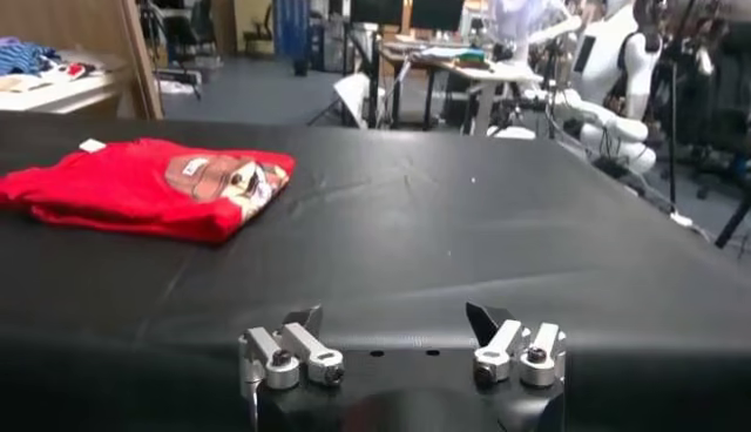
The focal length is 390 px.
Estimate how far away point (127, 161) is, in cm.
47.1
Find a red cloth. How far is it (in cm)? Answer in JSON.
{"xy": [147, 187], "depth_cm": 44.9}
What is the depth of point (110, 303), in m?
0.311
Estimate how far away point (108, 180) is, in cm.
44.7
